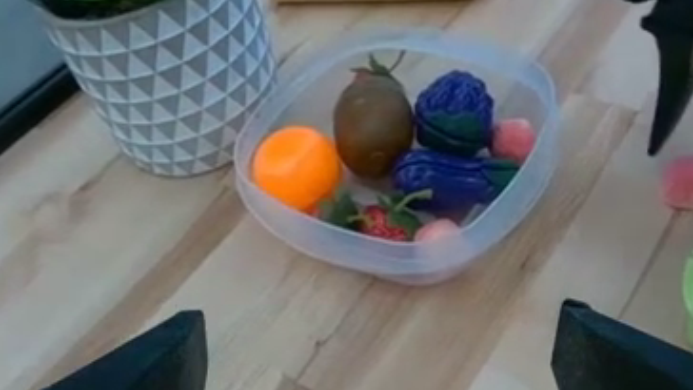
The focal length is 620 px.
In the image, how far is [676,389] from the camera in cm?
7.4

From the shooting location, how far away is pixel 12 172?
0.465 meters

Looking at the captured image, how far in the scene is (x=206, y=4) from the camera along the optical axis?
1.161ft

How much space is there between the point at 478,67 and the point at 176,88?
190 millimetres

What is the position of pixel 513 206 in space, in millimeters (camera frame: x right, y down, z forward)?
(85, 6, 322)

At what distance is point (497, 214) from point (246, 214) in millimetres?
163

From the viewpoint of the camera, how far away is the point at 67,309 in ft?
1.214

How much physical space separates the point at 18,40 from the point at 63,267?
7.592 ft

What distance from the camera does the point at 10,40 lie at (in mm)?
2343

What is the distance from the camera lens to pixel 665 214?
34.9 cm

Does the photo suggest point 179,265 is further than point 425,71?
No

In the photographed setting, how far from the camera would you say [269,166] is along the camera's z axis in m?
0.350

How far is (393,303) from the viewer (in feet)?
1.110

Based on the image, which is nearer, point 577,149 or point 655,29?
point 655,29

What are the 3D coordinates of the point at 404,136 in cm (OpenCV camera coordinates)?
(3.3, -3.4, 36.5)

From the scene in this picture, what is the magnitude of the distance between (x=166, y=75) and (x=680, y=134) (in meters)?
0.312

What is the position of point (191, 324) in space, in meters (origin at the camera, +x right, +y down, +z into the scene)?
(-0.025, 0.021, 0.099)

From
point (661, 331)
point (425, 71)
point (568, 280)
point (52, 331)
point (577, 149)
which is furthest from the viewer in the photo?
point (425, 71)

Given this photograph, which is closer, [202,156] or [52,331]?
[52,331]

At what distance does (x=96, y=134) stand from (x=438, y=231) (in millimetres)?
298

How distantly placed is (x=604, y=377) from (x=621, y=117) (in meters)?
0.351

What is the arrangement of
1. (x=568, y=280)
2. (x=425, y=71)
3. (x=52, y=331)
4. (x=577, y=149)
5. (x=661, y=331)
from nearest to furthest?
(x=661, y=331) → (x=568, y=280) → (x=52, y=331) → (x=577, y=149) → (x=425, y=71)

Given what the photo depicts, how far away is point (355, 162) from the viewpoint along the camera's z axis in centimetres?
36.6
